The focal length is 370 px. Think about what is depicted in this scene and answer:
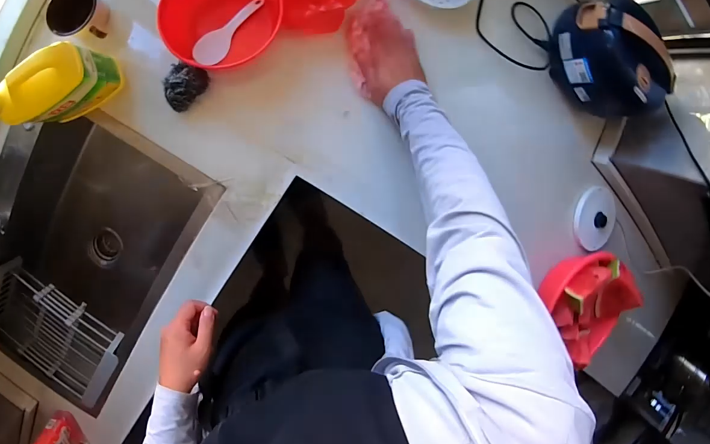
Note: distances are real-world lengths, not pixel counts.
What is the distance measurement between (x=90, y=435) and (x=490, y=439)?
0.976m

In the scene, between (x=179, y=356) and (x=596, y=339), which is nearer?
(x=179, y=356)

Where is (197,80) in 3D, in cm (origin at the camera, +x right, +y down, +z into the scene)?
(-22.0, -20.8, 47.4)

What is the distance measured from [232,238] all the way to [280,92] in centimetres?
25.8

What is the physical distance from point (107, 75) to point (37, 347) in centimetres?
70.8

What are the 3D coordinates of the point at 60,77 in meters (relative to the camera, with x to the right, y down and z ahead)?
(-0.344, -0.182, 0.317)

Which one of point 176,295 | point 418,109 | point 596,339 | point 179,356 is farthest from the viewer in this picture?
point 596,339

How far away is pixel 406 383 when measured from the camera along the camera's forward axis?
12.29 inches

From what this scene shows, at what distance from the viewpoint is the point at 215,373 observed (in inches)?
23.16

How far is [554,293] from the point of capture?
0.655 meters

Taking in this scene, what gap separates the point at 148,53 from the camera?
522 millimetres

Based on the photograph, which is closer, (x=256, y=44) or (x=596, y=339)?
(x=256, y=44)

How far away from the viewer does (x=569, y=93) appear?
2.067 feet

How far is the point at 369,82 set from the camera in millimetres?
561

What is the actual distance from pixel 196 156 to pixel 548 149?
26.57 inches

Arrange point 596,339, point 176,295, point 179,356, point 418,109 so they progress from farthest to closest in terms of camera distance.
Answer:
1. point 596,339
2. point 176,295
3. point 418,109
4. point 179,356

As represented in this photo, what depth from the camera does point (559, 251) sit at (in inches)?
29.30

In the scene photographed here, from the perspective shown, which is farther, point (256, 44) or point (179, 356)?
point (256, 44)

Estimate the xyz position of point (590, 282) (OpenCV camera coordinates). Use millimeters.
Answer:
(486, 116, 636)

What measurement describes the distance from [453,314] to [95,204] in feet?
2.747

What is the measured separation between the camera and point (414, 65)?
55.4 cm

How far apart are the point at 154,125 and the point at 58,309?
47.2 cm

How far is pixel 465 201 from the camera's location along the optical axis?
16.36 inches
